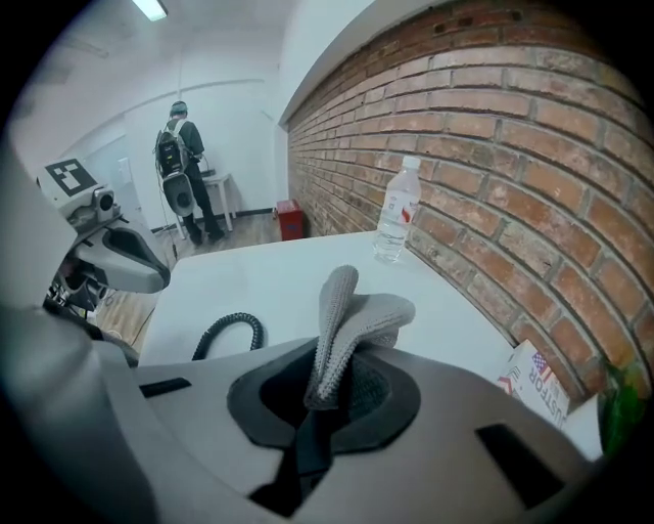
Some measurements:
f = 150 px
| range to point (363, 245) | 41.7 cm |
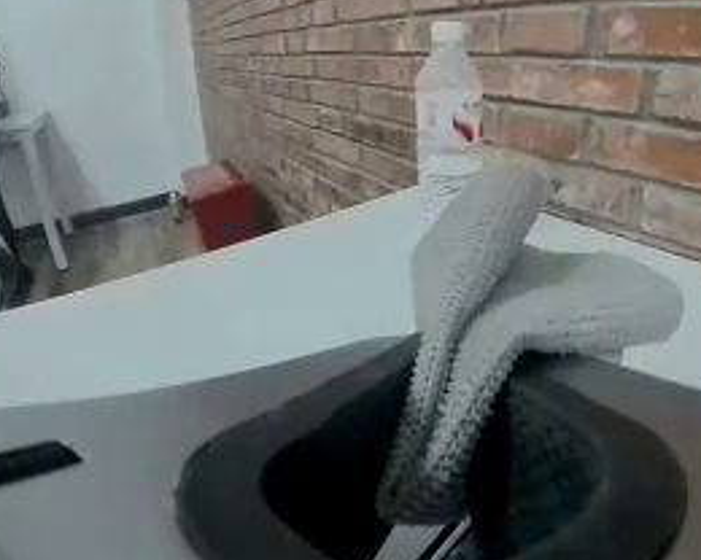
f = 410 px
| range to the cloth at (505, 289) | 9.7 cm |
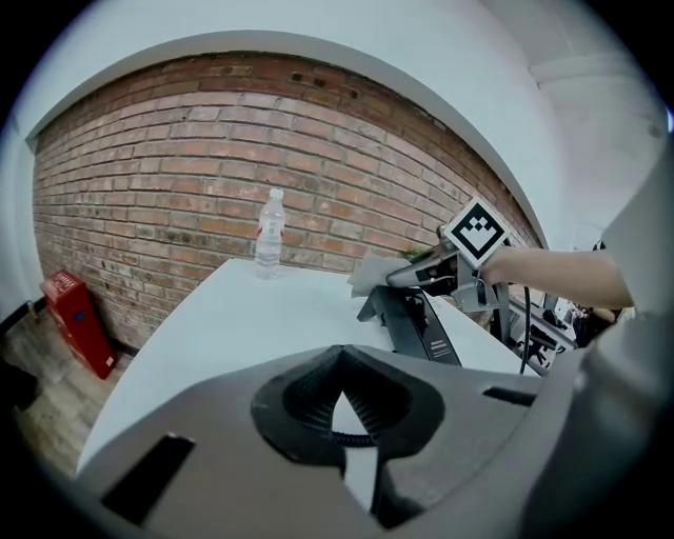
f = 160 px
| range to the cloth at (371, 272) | 29.2 cm |
